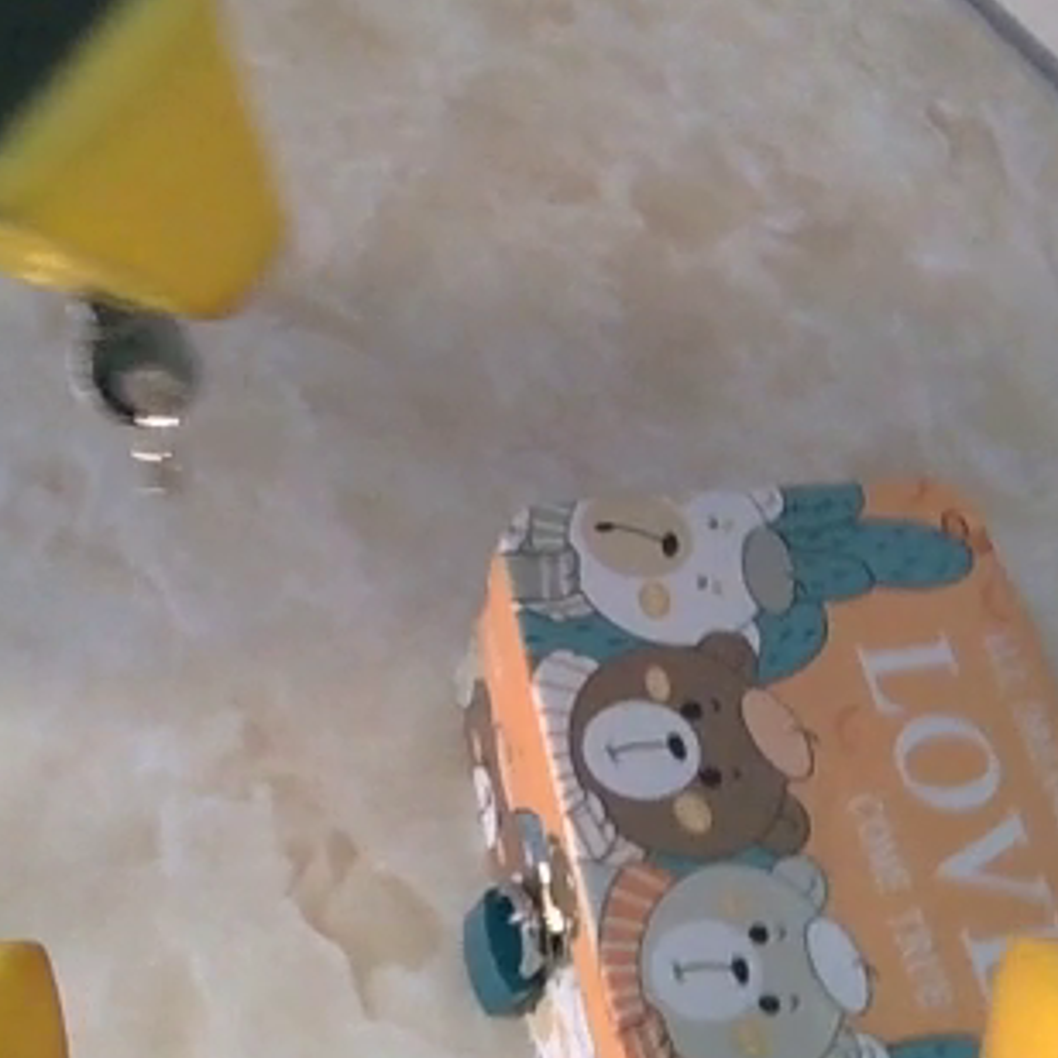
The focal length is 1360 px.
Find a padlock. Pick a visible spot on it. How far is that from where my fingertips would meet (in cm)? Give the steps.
Where the fingertips would meet: at (528, 1009), depth ≈ 9.3 cm
Padlock: at (506, 949), depth ≈ 30.9 cm
Forward = object depth − fingertip depth = 30.9 − 9.3 = 21.6 cm
Right of the fingertips ≈ -0.4 cm
Down from the fingertips ≈ 6.8 cm
Straight-line distance = √(forward² + right² + down²) = √(21.6² + (-0.4)² + 6.8²) = 22.6 cm
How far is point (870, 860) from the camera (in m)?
0.288
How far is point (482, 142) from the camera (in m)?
0.489
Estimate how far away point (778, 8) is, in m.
0.572
